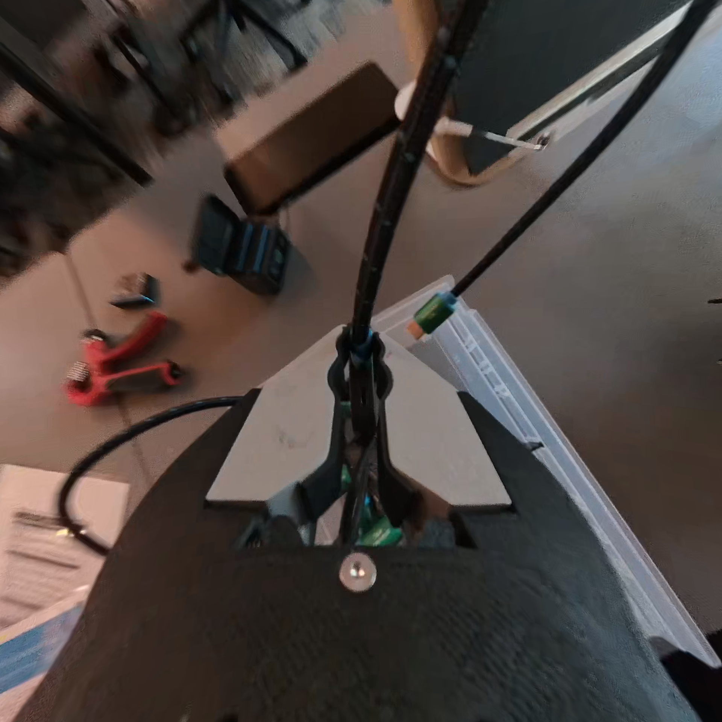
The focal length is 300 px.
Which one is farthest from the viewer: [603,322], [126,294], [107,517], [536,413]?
[126,294]

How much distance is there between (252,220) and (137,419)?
11.43 inches

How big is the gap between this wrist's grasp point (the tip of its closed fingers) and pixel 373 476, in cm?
11.5

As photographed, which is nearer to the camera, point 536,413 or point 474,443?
point 474,443

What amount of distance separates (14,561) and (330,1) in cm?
228.3

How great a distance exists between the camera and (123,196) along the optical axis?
5.192ft

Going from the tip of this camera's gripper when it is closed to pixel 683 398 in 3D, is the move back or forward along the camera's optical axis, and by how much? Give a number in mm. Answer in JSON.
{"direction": "forward", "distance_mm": 124}

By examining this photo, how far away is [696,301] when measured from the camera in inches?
11.29

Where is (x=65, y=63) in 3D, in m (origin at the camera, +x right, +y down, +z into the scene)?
(-0.400, -0.402, 0.409)

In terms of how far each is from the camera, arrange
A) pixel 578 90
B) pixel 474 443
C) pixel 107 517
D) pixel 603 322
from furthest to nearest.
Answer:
1. pixel 107 517
2. pixel 603 322
3. pixel 578 90
4. pixel 474 443

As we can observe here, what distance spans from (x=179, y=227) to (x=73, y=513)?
0.40 metres

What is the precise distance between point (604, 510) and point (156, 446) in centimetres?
45.2

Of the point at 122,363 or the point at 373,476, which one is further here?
the point at 122,363

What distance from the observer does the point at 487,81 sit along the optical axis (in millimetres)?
214

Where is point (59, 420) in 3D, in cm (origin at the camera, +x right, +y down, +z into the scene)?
(-41.4, 8.1, 41.7)

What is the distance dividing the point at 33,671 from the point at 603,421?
2.288ft

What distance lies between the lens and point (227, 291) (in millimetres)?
396

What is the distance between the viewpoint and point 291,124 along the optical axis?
1.371 feet

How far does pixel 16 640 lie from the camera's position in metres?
0.37

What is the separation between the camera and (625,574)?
0.683 feet

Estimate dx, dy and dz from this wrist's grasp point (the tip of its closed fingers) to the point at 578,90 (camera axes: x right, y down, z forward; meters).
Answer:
(0.169, -0.194, 0.083)

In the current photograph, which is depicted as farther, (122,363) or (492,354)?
(122,363)

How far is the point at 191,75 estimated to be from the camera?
150.9 cm

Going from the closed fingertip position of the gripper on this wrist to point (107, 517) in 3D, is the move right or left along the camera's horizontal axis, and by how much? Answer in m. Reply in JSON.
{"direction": "left", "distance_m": 0.314}

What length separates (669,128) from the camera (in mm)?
317

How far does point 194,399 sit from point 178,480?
355 mm

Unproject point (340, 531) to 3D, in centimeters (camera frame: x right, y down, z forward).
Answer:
(-0.9, 7.4, 13.2)
